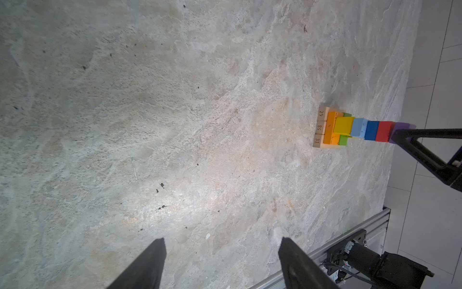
The horizontal offset in the image from the tool tip to the red cube at (385,125) is 259 mm to the right.
To line the gripper up with the blue cube at (360,122), it needs to move 234 mm to the right.
To line the gripper up with the yellow block at (344,122), it should move 224 mm to the right and 4 mm up.
To be level with the yellow block at (344,122), the gripper must still advance 219 mm.
Ignoring sideways offset, the red cube at (385,125) is ahead of the fingertips along the approach axis by 179 mm.
The fingertips would draw even with the blue cube at (360,122) after a forward move of 199 mm.
